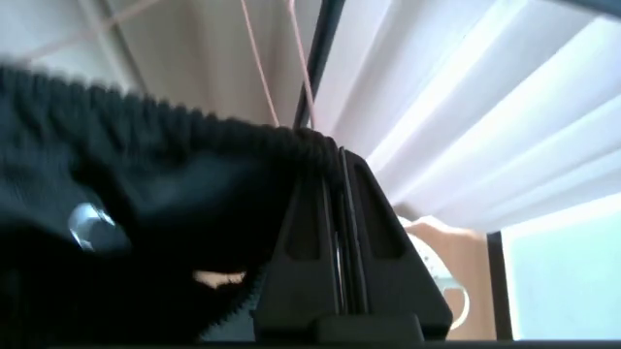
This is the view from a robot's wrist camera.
(1) depth from camera for the spot at (413, 17)
I need it in inches. Number only.
Solution: 20.0
(2) depth from camera for the spot at (568, 160)
I need it in inches. Number only.
Solution: 30.9
(3) depth from camera for the spot at (228, 104)
I need it in inches. Number only.
Solution: 32.7
(4) depth from camera for the spot at (559, 73)
I need it in inches. Number only.
Solution: 21.1
